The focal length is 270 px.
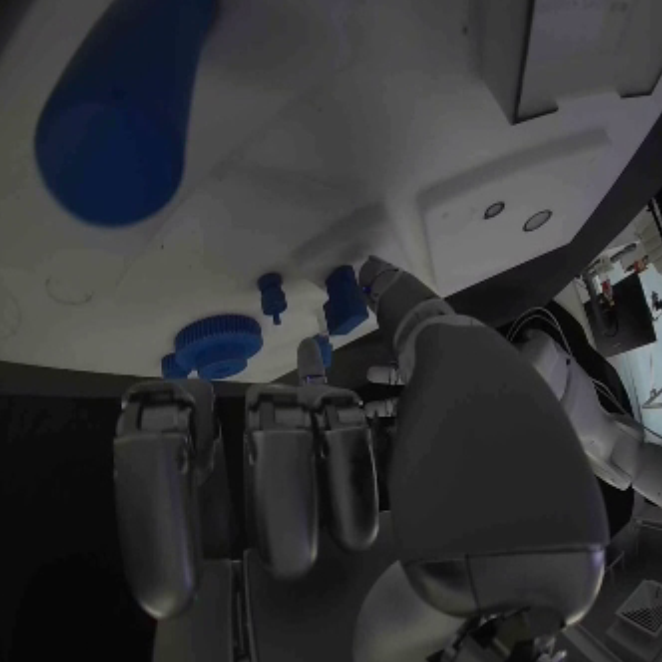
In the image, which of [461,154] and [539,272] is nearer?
[461,154]

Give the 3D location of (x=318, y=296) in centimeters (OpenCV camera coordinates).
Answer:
(-0.9, -1.9, 18.6)

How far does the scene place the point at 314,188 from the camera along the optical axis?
0.337 feet

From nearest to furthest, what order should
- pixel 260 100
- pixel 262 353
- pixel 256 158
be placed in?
pixel 260 100, pixel 256 158, pixel 262 353

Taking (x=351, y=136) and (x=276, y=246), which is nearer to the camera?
(x=351, y=136)

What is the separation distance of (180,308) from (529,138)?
19.2 centimetres

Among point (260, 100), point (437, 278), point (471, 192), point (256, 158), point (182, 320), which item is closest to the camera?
point (260, 100)

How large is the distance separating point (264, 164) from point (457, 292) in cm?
24.0

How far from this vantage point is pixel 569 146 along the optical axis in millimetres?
88

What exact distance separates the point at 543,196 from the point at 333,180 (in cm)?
12.2

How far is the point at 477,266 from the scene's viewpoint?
0.197 m

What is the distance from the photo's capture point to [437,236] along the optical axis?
138 mm

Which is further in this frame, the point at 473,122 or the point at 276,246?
the point at 276,246

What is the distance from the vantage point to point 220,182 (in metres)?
0.087

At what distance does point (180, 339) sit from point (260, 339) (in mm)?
55

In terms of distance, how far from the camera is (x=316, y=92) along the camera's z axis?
6.9 centimetres

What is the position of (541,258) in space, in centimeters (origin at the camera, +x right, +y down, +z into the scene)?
(23.4, -7.2, 23.8)

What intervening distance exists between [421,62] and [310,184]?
54 mm

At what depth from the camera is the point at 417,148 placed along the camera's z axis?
0.309 feet

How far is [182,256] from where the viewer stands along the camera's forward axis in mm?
110

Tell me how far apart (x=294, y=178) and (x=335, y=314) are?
61 mm

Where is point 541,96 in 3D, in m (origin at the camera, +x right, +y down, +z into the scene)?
(0.058, -0.058, 0.051)

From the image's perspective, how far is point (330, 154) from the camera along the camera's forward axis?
0.296ft
